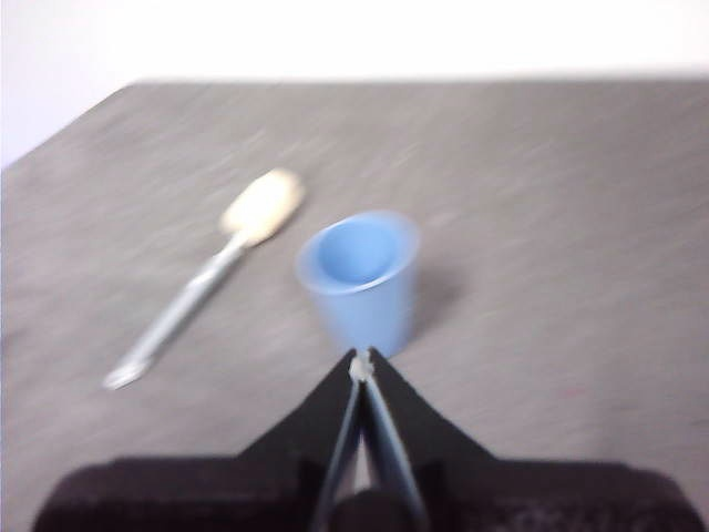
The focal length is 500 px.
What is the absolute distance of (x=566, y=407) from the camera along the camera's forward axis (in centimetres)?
37.7

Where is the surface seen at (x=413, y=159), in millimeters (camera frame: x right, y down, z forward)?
(66, -139, 658)

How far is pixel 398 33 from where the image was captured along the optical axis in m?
0.776

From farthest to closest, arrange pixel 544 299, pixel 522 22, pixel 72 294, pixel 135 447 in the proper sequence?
pixel 522 22 > pixel 72 294 > pixel 544 299 > pixel 135 447

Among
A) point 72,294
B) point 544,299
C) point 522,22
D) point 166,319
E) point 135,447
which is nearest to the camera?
point 135,447

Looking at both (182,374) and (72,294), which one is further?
(72,294)

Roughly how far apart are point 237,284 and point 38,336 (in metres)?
0.211

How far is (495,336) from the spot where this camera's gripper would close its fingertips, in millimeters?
323

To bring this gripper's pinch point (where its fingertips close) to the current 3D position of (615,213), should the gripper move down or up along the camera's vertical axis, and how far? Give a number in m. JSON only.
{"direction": "up", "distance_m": 0.079}

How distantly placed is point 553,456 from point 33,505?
15.48 inches

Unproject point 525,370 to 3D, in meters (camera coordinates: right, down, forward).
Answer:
(0.131, 0.086, 0.404)

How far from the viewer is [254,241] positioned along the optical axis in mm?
571

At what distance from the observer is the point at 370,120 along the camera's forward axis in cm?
75.0

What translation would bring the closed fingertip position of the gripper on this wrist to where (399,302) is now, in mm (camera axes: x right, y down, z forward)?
(28, 4, 258)

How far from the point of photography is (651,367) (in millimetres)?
388

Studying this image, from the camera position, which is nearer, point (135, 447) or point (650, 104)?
point (135, 447)

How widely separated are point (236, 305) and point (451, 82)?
508 millimetres

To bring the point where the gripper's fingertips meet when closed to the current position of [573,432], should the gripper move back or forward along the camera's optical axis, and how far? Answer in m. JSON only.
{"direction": "forward", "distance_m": 0.229}

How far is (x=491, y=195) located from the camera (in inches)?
22.69

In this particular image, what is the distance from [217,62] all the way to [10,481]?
0.776m

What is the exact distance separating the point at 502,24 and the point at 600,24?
12.9 centimetres

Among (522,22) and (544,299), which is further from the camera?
(522,22)

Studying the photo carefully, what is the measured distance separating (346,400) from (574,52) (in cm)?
74.7

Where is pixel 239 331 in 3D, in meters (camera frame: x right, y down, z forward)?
(-0.120, 0.066, 0.484)

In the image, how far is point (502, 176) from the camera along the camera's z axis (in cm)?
59.7

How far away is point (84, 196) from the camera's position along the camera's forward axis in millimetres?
725

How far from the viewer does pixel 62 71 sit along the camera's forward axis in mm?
1075
